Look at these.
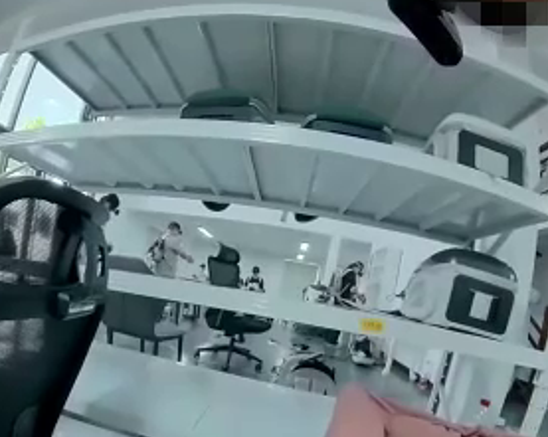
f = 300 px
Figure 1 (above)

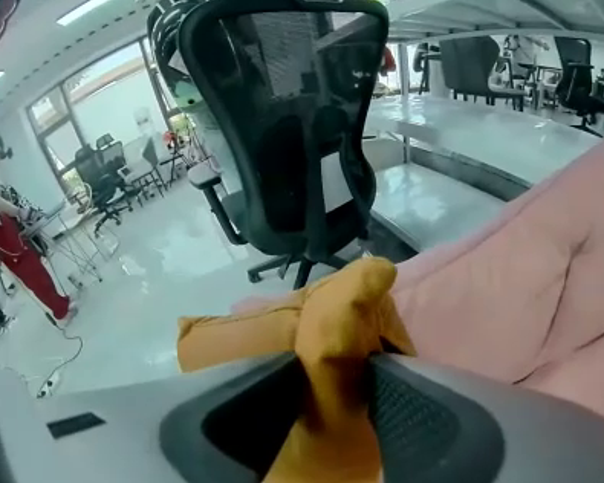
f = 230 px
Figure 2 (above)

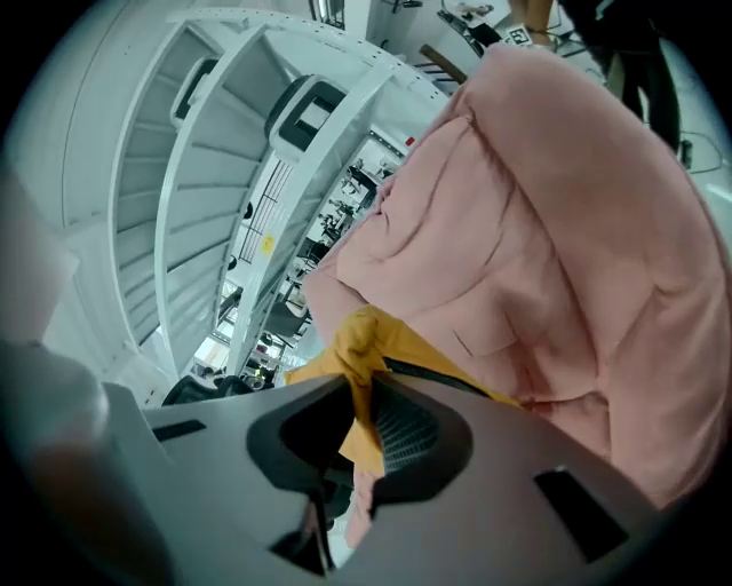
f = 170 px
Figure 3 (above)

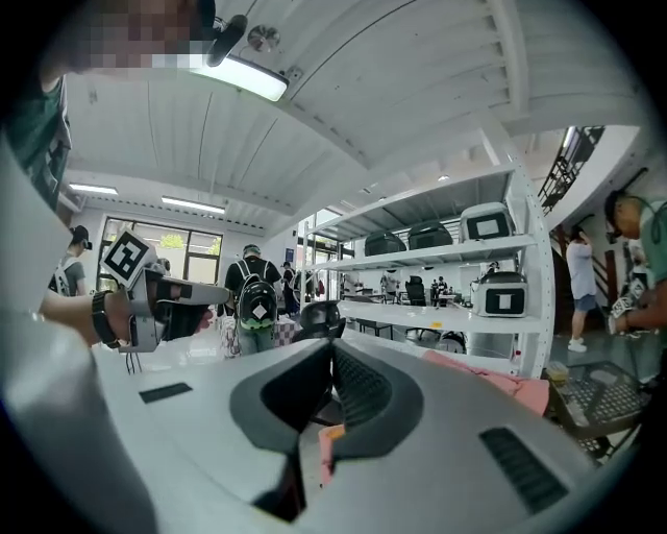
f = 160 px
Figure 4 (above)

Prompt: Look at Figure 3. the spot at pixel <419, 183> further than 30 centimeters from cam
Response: No

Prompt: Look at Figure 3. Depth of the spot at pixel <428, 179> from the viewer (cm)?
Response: About 21.1 centimeters

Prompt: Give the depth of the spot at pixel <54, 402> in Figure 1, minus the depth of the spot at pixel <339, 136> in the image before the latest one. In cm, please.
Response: 10.5 centimeters

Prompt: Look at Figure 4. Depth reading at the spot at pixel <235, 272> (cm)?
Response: About 126.9 centimeters

